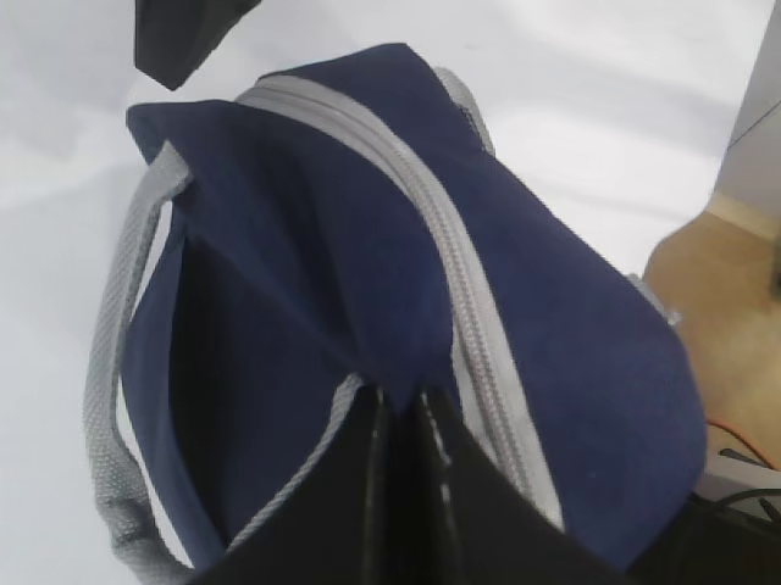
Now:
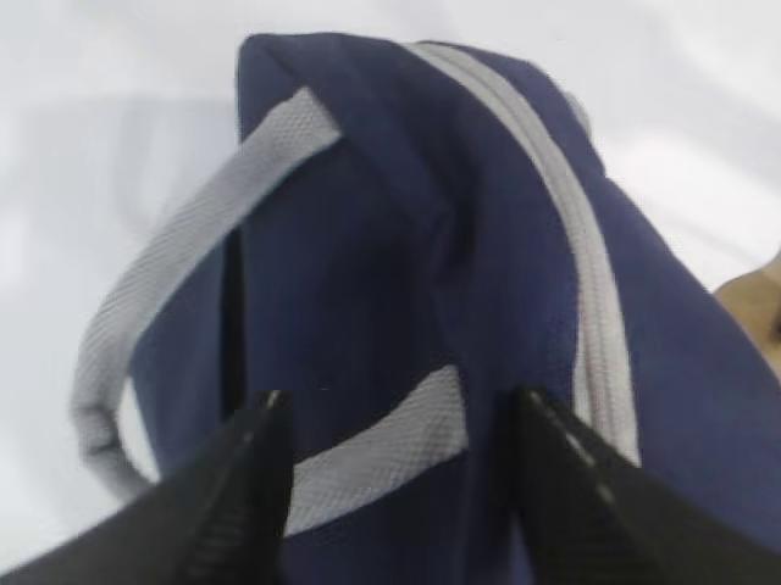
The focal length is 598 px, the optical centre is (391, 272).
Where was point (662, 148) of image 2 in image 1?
[587, 123]
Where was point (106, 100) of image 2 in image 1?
[75, 179]
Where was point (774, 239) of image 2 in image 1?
[709, 186]
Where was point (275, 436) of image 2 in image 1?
on the gripper
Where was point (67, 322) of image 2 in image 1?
[70, 381]
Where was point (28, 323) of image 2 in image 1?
[36, 389]
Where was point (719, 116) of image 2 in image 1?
[636, 84]
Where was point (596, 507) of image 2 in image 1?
on the gripper
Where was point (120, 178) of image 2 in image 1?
[97, 245]
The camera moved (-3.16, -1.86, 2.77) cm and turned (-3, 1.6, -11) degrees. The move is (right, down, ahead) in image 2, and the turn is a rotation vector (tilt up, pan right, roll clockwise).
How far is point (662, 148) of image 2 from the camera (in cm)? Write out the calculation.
Same point in image 1: (587, 123)
Lens distortion: small
With the camera's turn undone = (587, 123) rotated by (3, -1.6, 11) degrees = (599, 130)
Shift in x = 599 - 662 = -63 px
Pixels from centre = 599 - 391 = 208 px
Depth = (focal length × move right - pixels from centre × move ahead) / shift = (598 × (-3.16) - 208 × 2.77) / (-63) = (-1889.68 - 576.16) / (-63) = -2465.84 / (-63) = 39.1 cm
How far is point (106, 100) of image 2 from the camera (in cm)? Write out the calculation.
Same point in image 1: (75, 179)
Lens distortion: small
With the camera's turn undone = (75, 179) rotated by (3, -1.6, 11) degrees = (77, 83)
Shift in x = 77 - 106 = -29 px
Pixels from centre = 77 - 391 = -314 px
Depth = (focal length × move right - pixels from centre × move ahead) / shift = (598 × (-3.16) - (-314) × 2.77) / (-29) = (-1889.68 - (-869.78)) / (-29) = -1019.9 / (-29) = 35.2 cm
